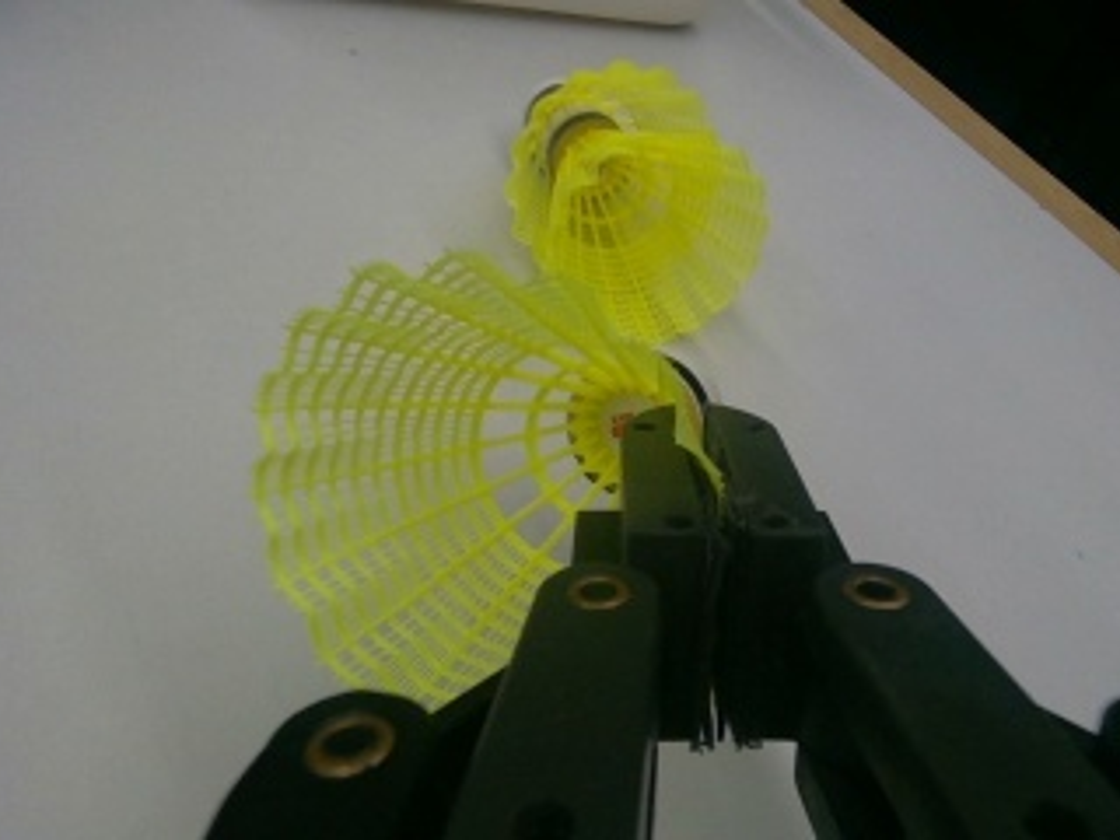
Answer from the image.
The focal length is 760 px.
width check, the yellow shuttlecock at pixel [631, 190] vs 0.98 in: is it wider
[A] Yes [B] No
A

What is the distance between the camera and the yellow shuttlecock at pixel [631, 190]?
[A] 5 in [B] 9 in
B

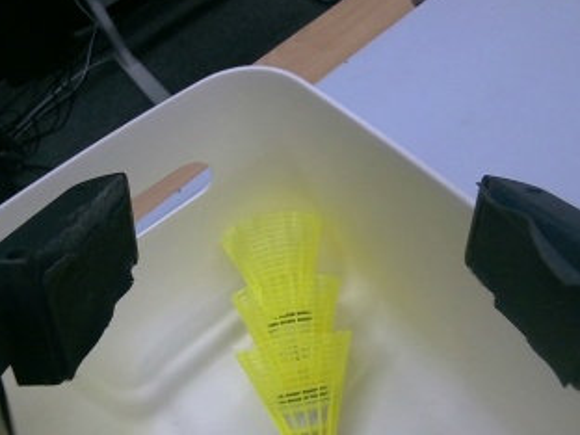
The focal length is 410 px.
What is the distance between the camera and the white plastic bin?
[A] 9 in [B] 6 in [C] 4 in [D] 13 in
A

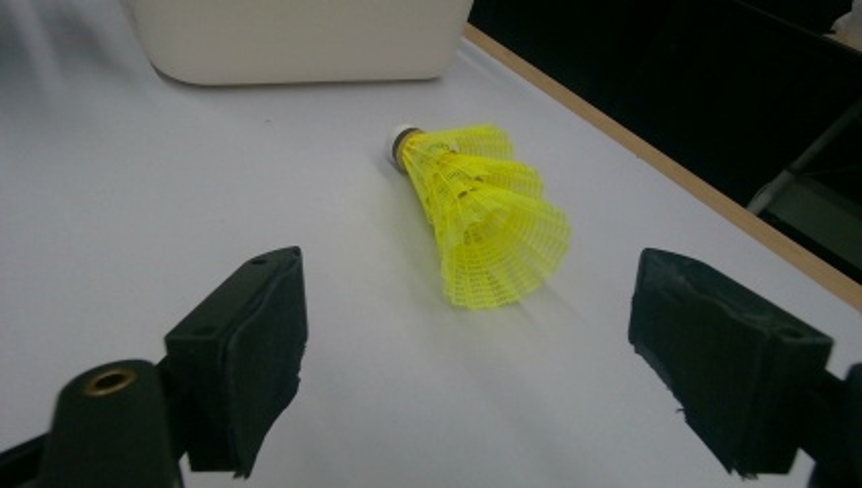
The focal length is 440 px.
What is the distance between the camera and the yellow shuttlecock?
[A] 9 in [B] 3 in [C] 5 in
A

